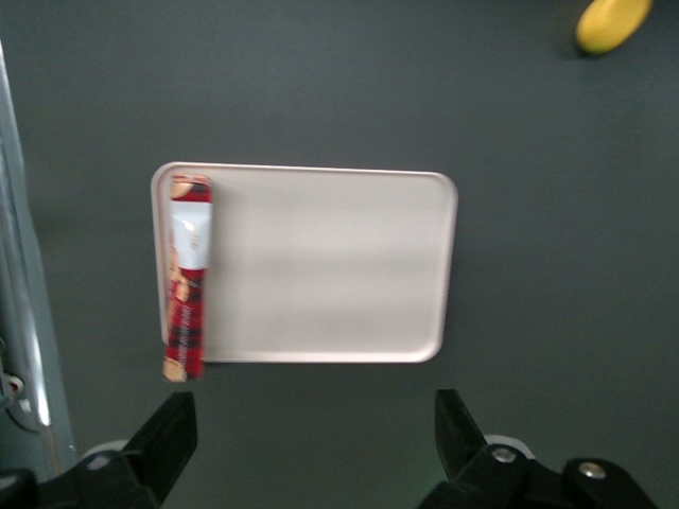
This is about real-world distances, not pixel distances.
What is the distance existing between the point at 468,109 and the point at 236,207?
0.314 meters

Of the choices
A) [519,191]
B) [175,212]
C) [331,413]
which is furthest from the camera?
[331,413]

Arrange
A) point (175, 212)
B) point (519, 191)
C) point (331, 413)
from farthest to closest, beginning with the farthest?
point (331, 413)
point (519, 191)
point (175, 212)

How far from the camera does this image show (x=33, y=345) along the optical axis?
54.0cm

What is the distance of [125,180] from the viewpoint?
0.503m

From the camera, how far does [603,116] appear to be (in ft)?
1.696

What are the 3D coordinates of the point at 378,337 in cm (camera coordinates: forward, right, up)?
(57.1, 5.0, -10.8)

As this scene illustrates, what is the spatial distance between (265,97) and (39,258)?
35.1 centimetres

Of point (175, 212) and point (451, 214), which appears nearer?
point (175, 212)

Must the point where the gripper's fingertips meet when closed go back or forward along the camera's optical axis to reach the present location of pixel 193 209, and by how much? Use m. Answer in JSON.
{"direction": "forward", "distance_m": 0.317}

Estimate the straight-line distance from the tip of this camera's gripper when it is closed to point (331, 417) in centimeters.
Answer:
46.8

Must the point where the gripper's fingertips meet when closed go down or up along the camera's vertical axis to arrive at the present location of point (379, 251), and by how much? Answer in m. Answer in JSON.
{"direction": "up", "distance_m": 0.063}

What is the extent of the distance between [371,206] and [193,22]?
11.68 inches

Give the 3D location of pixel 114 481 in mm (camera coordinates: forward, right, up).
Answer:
(94, -53, -51)

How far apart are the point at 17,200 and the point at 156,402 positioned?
1.029ft

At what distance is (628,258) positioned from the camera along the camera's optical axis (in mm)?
564

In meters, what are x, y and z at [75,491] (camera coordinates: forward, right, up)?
(0.094, -0.061, -0.053)

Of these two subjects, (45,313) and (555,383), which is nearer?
(45,313)

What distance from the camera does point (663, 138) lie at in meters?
0.527

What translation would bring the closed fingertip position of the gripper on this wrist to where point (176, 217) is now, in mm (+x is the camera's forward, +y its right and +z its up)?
(317, -182, 102)

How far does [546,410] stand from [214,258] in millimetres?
531

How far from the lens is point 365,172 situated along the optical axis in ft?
1.691

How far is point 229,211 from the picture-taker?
0.520 meters

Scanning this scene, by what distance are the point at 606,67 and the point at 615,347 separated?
0.383 metres

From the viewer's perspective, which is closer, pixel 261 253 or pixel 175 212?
pixel 175 212

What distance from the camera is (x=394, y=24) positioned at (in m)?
0.481

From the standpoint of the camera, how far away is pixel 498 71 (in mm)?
499
